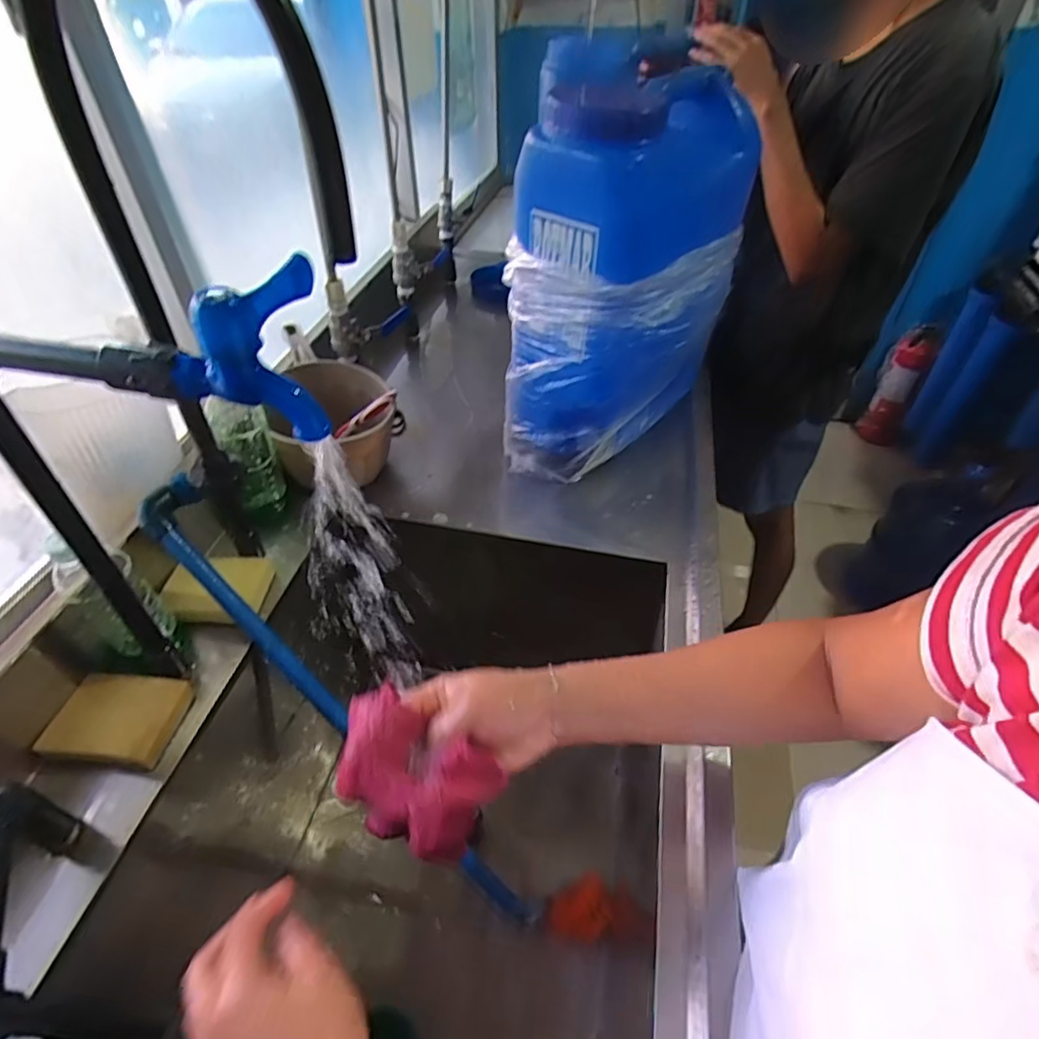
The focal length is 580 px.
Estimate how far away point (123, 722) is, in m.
0.516
